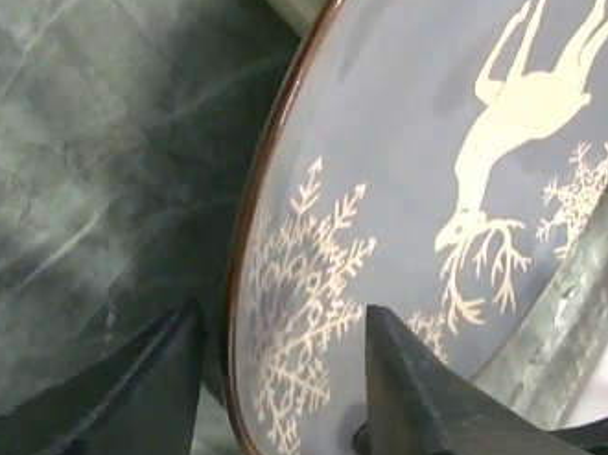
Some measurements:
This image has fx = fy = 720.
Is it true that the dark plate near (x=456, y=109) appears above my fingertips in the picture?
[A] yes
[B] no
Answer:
A
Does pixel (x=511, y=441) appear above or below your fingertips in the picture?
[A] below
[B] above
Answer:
A
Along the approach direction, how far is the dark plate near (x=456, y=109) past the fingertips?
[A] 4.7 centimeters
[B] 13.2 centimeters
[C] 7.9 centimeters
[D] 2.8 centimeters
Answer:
C
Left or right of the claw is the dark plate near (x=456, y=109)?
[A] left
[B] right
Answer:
B
